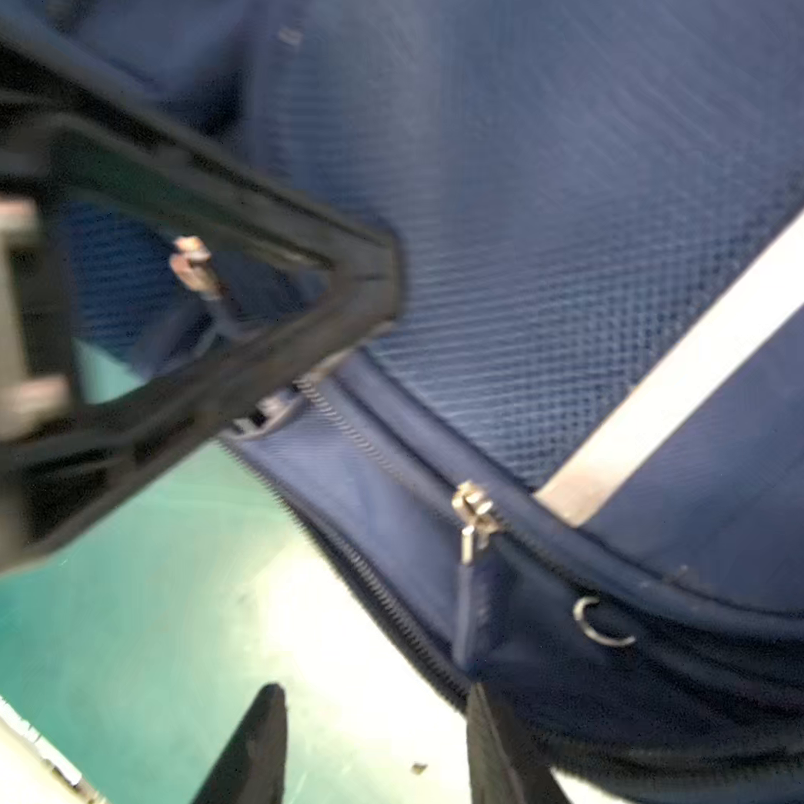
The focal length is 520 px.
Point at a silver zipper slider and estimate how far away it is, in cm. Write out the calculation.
Position in the image: (471, 500)
Edges: (471, 481), (482, 549)
Span in the image = √((482 − 471)² + (549 − 481)²) = 69 px
True span ≈ 1.6 cm
Depth = focal length × true span ÷ span in the image = 520 × 1.6 ÷ 69 = 12.1 cm
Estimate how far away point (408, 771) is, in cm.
15.6
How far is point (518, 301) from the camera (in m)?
0.11
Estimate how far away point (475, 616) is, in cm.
12.5
